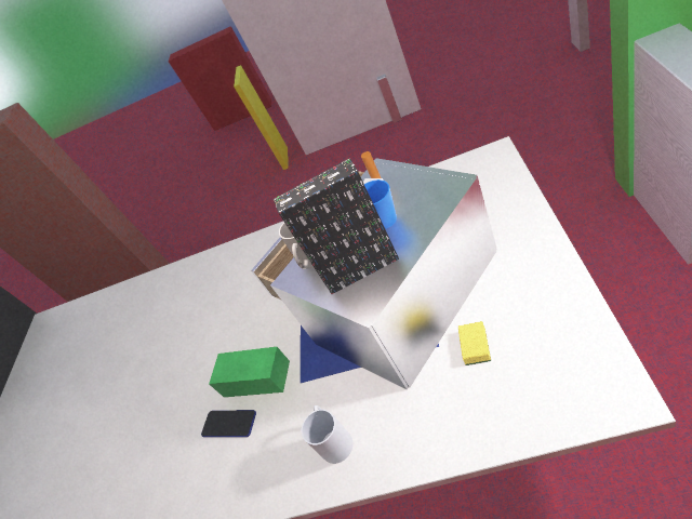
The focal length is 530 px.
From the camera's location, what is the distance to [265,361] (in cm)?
141.8

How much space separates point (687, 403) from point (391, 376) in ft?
3.816

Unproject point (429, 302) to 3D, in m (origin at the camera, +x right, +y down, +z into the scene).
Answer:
(0.200, 0.102, 1.262)

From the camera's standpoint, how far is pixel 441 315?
1323 millimetres

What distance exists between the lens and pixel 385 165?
1.449m

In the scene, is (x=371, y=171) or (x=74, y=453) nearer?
(x=371, y=171)

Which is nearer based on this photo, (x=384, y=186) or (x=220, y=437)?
(x=384, y=186)

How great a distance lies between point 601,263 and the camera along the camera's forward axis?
88.48 inches

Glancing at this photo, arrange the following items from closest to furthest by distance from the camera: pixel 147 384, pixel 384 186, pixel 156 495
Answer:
pixel 384 186 < pixel 156 495 < pixel 147 384

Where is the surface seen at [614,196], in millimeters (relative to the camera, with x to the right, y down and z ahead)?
(1248, -294, 2452)

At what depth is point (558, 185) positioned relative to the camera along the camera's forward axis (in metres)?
2.625

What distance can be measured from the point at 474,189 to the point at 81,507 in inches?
52.79

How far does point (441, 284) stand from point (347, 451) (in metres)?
0.452

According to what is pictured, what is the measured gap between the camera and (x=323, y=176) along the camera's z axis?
1.049 meters

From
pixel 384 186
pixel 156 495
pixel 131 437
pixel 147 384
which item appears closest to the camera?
pixel 384 186

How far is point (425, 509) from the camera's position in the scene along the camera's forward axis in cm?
186.9

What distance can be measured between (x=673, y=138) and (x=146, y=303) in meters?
1.966

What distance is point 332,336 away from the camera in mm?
1330

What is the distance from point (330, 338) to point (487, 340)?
15.40 inches

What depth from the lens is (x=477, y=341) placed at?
1.270 m

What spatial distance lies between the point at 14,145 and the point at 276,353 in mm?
1589

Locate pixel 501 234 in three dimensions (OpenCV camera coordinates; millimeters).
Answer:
(443, -72, 1505)
